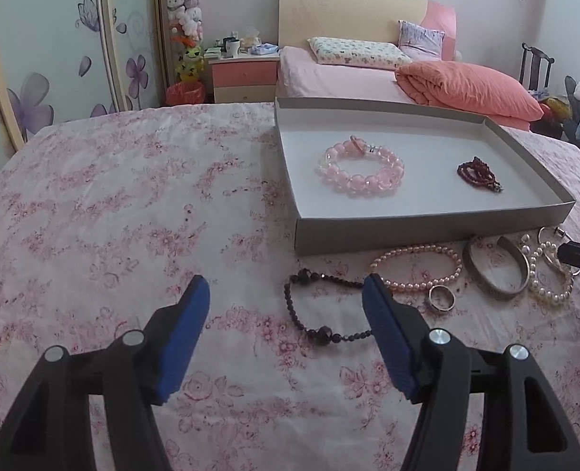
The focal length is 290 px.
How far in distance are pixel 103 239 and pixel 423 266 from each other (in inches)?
9.72

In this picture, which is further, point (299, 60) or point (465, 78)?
point (299, 60)

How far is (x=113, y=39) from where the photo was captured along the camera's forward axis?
0.994 m

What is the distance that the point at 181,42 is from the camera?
1607 millimetres

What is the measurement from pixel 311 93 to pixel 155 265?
4.077ft

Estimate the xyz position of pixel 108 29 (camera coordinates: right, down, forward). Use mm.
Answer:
(-882, -965, 934)

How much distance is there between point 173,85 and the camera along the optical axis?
1.702 m

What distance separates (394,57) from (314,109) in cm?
168.4

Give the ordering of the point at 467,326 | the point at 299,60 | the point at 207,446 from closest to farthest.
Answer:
the point at 207,446
the point at 467,326
the point at 299,60

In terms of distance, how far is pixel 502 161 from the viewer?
1.033ft

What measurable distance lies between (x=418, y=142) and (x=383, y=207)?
5.80 inches

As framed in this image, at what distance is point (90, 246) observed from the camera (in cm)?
19.4

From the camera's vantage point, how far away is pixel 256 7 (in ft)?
5.339

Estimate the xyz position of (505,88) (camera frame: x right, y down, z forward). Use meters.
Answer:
(1.057, -0.680, 0.993)

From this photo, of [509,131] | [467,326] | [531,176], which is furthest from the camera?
[509,131]

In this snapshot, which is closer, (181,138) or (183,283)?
(183,283)

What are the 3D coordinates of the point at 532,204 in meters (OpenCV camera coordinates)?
(0.285, -0.028, 0.255)

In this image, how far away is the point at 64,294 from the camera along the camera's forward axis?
161 millimetres

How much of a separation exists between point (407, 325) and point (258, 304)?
10.8 cm

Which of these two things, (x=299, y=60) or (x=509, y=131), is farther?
(x=299, y=60)

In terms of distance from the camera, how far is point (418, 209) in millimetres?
240

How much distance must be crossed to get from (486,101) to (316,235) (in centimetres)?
132.7

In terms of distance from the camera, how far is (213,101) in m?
1.861
